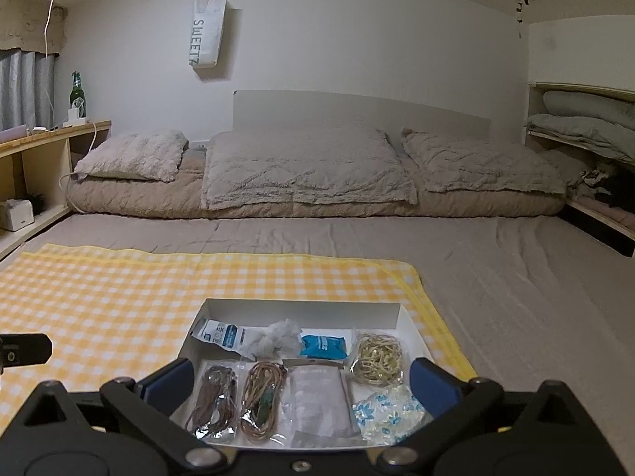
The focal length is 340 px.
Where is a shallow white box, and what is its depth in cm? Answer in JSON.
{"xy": [311, 313], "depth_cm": 52.5}
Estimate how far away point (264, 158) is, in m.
1.058
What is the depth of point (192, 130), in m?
1.249
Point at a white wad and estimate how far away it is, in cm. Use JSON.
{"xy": [273, 341], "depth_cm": 45.9}
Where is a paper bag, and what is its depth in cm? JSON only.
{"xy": [207, 32], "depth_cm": 97.2}
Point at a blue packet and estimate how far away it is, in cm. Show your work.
Pixel: (324, 345)
Endpoints: (303, 345), (346, 349)
Size in pixels = √((346 − 303)² + (349 − 345)²) = 43 px
Actual size ≈ 6.4 cm
Depth = focal length × actual size / size in pixels = 340 × 6.4 / 43 = 50.6 cm
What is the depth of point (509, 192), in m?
1.072
